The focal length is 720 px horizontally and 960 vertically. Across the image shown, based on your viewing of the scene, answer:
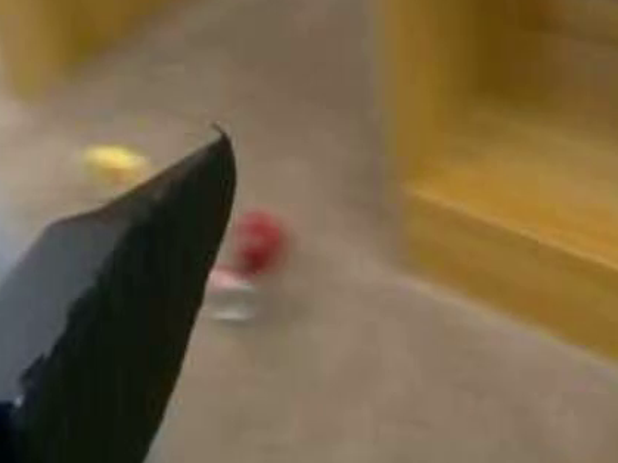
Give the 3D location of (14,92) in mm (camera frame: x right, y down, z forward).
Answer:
(-424, -158, 1162)

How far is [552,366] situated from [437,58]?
0.256 meters

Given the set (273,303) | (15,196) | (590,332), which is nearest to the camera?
(590,332)

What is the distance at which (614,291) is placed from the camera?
61.0cm

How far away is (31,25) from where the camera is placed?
1156 millimetres

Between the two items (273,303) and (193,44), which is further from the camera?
(193,44)

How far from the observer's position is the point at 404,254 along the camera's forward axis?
2.530ft

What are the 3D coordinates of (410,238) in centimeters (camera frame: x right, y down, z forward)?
(10.8, 0.5, 75.3)

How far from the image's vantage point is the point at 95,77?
1.185 metres

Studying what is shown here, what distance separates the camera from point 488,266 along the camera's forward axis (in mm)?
696

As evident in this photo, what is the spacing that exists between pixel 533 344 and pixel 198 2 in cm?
82.4

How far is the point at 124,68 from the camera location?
119.1cm

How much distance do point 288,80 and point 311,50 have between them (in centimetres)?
7.0

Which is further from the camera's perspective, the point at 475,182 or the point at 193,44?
the point at 193,44

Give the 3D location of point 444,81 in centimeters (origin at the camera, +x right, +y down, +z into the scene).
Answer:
(14.0, -11.7, 72.8)

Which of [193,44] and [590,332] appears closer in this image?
[590,332]

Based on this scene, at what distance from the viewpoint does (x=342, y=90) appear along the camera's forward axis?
1.040m

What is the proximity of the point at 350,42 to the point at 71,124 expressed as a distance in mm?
408

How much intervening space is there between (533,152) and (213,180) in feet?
2.137

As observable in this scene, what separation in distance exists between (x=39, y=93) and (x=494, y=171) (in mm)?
758

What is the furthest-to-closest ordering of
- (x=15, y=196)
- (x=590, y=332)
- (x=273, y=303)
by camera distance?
(x=15, y=196) → (x=273, y=303) → (x=590, y=332)

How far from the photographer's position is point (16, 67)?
115.4cm

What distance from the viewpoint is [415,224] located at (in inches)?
29.09
